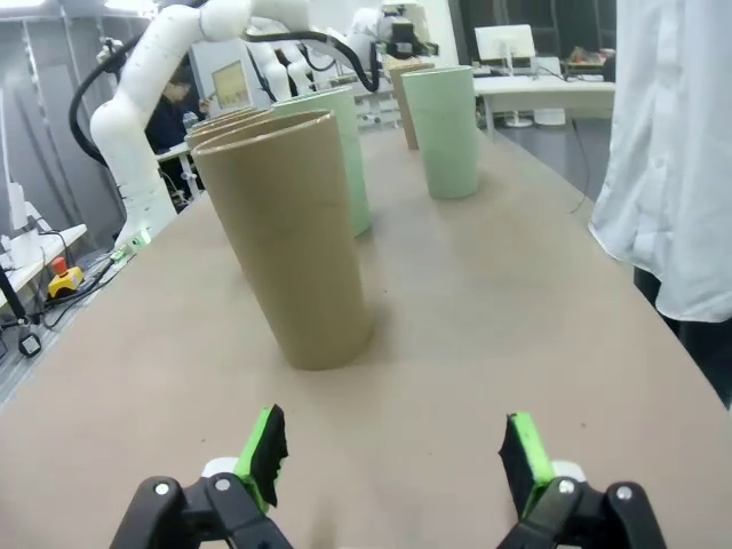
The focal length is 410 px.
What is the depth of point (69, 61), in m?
3.062
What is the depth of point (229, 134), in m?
0.249
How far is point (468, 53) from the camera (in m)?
4.932
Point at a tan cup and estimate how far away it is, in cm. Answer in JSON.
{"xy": [272, 174], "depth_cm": 19.9}
